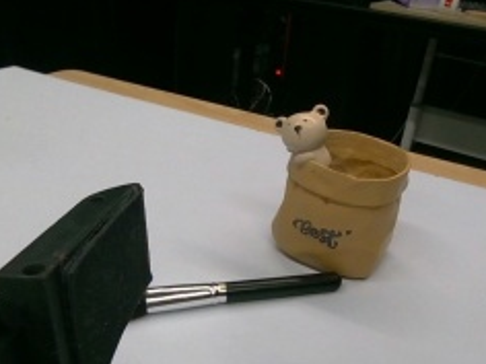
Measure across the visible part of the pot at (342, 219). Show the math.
Real size: about 9.6 cm
Opposite edges: (309, 265), (348, 133)
Apparent size = sqrt((348 - 309)^2 + (265 - 133)^2) = 138 px
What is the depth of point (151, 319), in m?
0.254
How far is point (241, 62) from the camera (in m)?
1.906
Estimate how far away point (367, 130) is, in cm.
194.6
